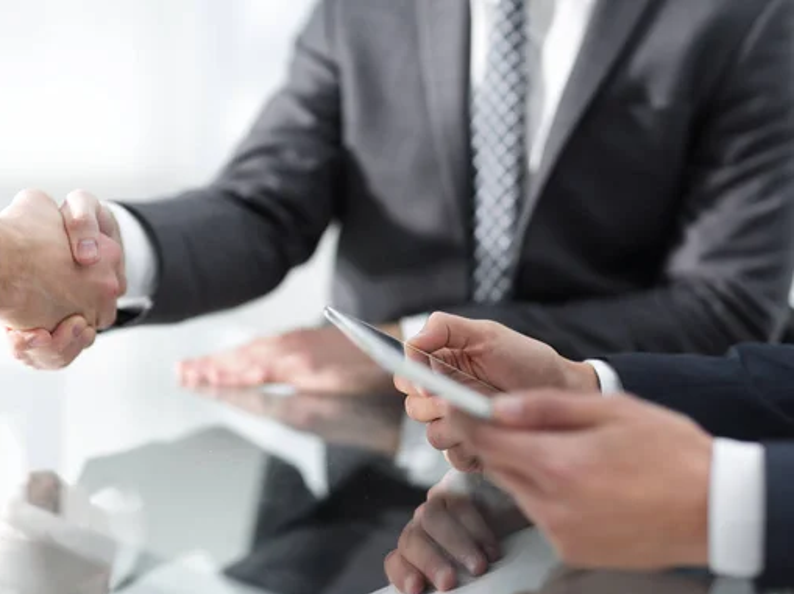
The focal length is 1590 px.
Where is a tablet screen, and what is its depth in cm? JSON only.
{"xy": [415, 354], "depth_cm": 93.3}
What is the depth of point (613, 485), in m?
0.741
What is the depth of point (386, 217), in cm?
148.6
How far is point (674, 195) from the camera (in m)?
1.414
